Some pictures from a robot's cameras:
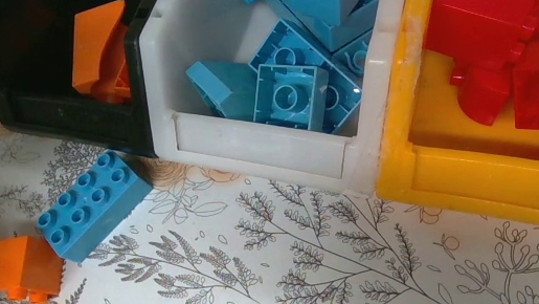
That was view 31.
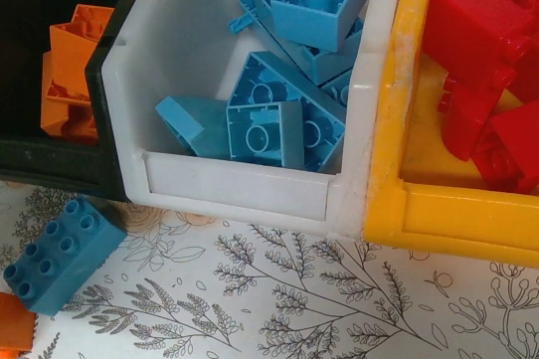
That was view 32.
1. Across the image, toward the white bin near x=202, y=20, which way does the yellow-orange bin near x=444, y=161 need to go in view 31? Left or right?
Left
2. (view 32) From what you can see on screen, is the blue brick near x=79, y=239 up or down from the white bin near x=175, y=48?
Down
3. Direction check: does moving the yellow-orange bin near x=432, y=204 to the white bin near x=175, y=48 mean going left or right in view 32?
Left
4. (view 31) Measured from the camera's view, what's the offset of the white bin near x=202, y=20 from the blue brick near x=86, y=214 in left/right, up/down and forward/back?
6.8 cm right, 10.9 cm up and 0.7 cm back
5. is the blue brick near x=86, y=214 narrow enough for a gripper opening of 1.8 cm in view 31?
Nope
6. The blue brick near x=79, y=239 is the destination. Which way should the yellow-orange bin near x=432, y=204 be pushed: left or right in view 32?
Left
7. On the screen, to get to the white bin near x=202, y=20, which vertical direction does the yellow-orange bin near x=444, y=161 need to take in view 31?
Up
